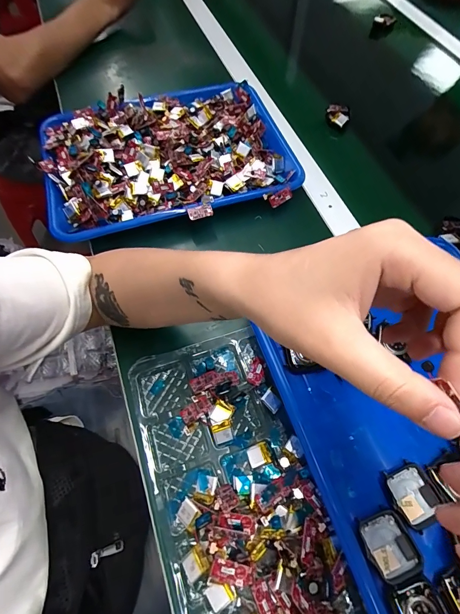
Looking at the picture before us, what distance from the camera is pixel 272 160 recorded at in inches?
18.53

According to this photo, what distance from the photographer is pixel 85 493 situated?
1.140 feet

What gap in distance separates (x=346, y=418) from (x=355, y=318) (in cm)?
20.8

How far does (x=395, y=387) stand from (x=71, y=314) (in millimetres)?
242

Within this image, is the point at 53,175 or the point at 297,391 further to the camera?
the point at 53,175

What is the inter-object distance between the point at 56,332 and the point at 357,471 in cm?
27.9

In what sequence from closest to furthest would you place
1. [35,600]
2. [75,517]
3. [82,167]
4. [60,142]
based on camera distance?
[35,600] → [75,517] → [82,167] → [60,142]

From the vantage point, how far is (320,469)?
0.30 metres

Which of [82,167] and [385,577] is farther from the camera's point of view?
[82,167]

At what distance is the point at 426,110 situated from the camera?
1.32 m

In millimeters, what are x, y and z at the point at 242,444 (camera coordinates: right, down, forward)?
(12, 127, 315)

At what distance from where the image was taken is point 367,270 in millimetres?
136

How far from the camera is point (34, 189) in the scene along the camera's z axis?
101.2 centimetres

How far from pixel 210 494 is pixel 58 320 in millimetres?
190

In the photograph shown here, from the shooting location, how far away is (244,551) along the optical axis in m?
0.27

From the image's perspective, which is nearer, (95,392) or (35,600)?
(35,600)

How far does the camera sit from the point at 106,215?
0.42 metres

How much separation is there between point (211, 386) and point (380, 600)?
0.20m

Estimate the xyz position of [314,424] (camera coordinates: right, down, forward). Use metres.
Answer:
(0.078, 0.108, 0.315)

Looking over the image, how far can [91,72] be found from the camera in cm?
69.5

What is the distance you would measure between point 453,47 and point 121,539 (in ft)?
2.82

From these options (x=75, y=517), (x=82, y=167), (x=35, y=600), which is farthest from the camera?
(x=82, y=167)

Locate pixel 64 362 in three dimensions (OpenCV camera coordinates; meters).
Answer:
(-0.439, 0.147, 0.900)
